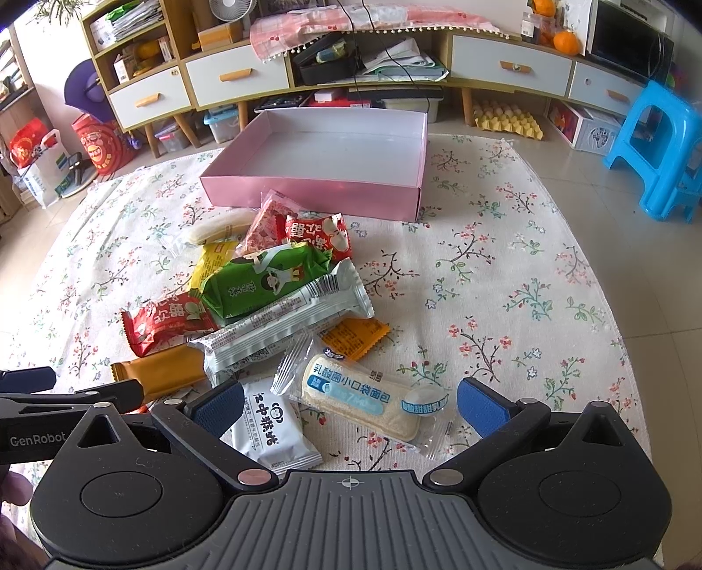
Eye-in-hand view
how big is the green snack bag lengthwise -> Roughly 0.097 m at its longest.
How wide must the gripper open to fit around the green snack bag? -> That'd be about 0.039 m.
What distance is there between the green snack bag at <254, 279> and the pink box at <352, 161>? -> Around 0.250 m.
